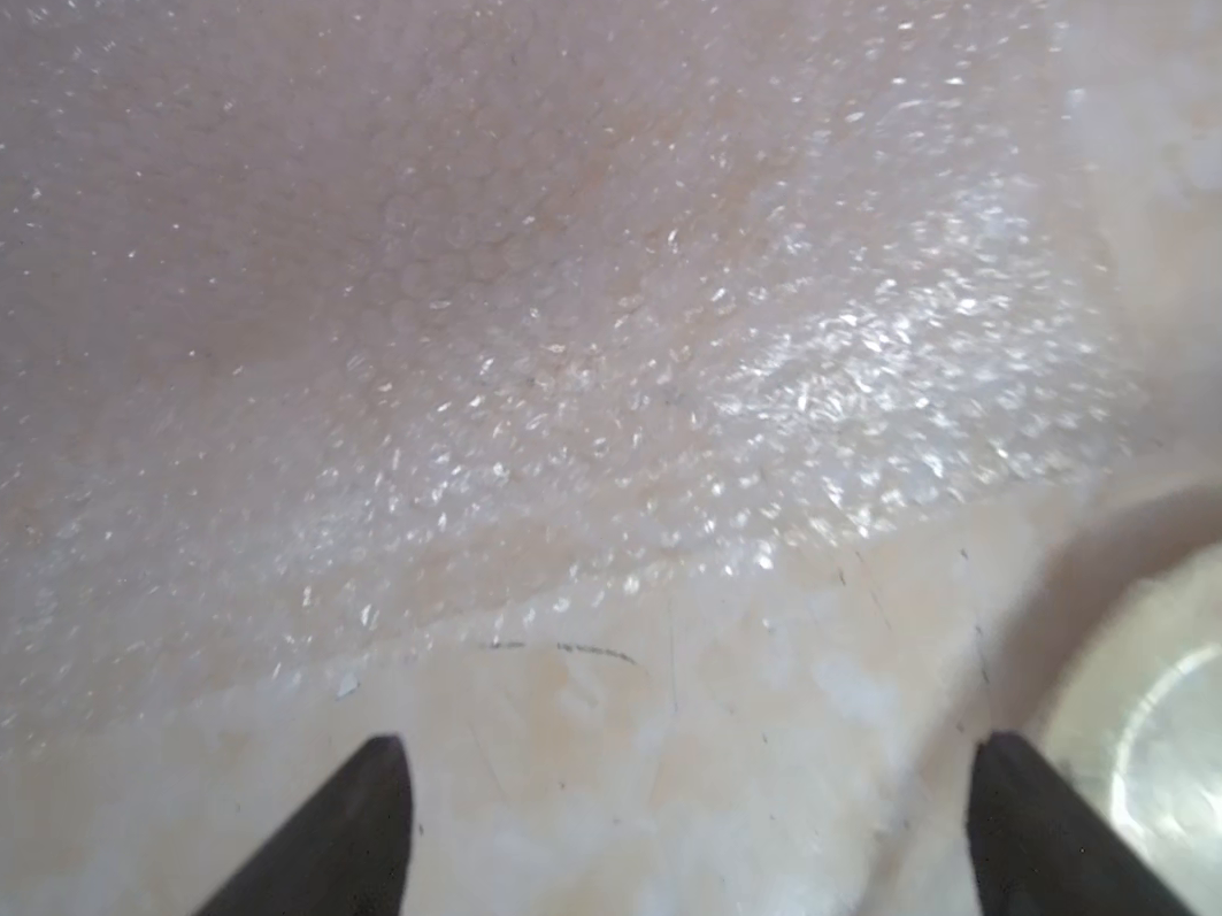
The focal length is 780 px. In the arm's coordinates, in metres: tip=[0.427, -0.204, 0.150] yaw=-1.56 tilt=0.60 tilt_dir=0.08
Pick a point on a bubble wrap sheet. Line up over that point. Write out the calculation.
Bubble wrap sheet: pixel (344, 181)
Spot straight below the gripper: (709, 591)
Error right in the picture ≈ -0.114 m
Error up in the picture ≈ 0.116 m
Picture right, in the arm's axes = (cos(yaw), sin(yaw)) = (cos(-1.56), sin(-1.56)) = (0.011, -1.000)
Picture up, in the arm's axes = (-sin(yaw), cos(yaw)) = (1.000, 0.011)
Move = error right · picture right + error up · picture up = -0.114 · (0.011, -1.000) + 0.116 · (1.000, 0.011) = (0.115, 0.115) m
Goal = tip + move = (0.427, -0.204) + (0.115, 0.115) = (0.542, -0.089) m
Length of the move = √(0.115² + 0.115²) = 0.163 m
Already lined up (within 0.02 m)? 0.163 ≥ 0.02, so no
